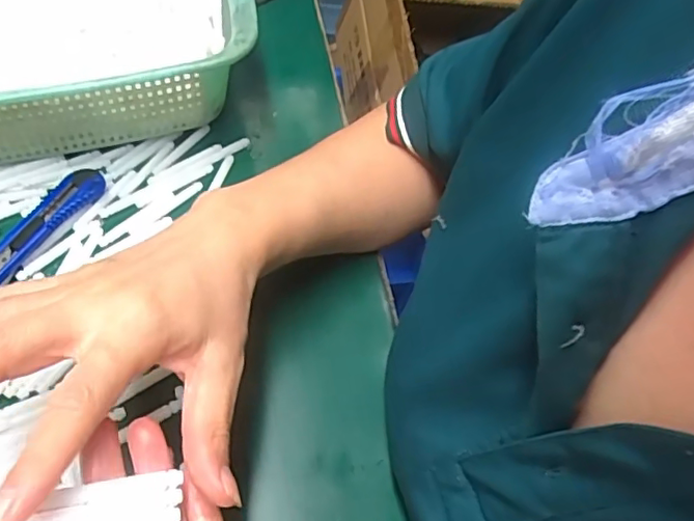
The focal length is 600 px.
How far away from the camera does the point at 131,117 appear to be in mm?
374

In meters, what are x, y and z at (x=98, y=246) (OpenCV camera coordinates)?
(-0.155, -0.009, 0.357)

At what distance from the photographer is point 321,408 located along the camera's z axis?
0.319m

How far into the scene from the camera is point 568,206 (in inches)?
7.67

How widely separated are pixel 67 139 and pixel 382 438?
269mm

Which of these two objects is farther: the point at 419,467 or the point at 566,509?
the point at 419,467

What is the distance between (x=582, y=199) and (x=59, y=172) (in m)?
0.327

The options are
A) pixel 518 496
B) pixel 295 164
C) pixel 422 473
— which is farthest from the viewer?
pixel 295 164

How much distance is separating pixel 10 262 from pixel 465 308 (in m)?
0.259

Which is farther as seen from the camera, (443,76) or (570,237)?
(443,76)

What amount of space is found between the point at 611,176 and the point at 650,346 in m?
0.053

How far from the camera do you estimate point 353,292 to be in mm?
360

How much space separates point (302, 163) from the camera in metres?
0.343

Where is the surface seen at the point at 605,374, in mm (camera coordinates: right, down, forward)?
(83, 37, 208)

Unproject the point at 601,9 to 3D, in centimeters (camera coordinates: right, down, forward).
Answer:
(8.9, -8.9, 22.1)

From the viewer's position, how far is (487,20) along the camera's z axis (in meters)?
0.811

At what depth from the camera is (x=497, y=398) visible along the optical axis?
0.238 metres

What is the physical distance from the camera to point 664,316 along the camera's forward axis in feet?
0.636

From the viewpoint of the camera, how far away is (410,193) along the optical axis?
35.6 centimetres

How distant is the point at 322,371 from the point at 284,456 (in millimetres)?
51

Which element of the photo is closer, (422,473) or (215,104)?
(422,473)

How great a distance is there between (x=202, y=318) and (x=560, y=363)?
0.132 m

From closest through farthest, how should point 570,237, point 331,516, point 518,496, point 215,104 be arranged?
1. point 570,237
2. point 518,496
3. point 331,516
4. point 215,104
